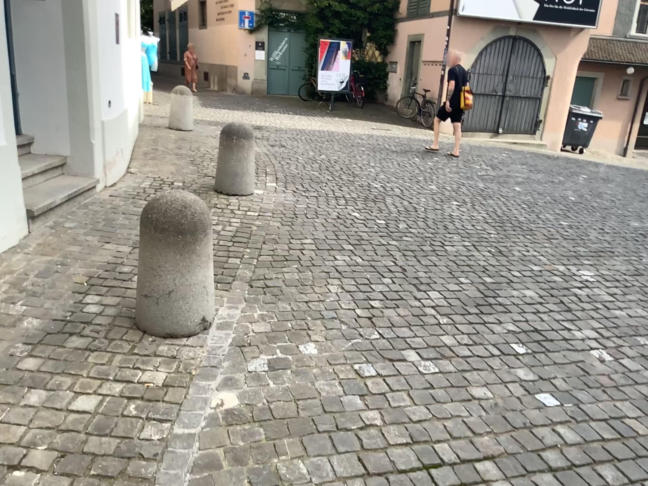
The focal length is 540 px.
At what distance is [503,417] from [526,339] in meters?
0.87

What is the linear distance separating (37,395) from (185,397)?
0.56 metres

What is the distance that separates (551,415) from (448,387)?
459 mm

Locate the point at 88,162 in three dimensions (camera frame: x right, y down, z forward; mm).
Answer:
(-1972, -696, 4609)

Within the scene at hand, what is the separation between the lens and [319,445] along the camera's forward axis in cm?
201

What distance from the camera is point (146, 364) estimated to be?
2402 mm

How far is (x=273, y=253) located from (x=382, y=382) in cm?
168

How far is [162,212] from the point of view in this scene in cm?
250

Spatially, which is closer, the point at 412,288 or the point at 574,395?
the point at 574,395

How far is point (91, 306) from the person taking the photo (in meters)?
2.85

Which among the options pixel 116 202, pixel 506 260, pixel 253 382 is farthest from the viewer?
pixel 116 202

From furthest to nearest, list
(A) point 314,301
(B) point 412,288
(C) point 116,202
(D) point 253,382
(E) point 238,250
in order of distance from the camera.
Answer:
1. (C) point 116,202
2. (E) point 238,250
3. (B) point 412,288
4. (A) point 314,301
5. (D) point 253,382

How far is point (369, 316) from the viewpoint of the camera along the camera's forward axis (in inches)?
122

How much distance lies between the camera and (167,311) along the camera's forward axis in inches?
103

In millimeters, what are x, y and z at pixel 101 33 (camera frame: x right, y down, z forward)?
(-1830, -1770, 4527)

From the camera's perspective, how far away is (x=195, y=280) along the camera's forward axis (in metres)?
2.63

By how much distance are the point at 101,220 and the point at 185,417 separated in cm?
251

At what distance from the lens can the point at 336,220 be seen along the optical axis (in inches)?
191

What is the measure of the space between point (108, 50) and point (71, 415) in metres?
3.75

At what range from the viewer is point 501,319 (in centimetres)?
329

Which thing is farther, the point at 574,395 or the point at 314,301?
the point at 314,301

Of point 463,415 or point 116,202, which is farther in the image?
point 116,202

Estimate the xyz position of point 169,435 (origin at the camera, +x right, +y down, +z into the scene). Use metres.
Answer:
(-0.55, 0.71, 1.98)
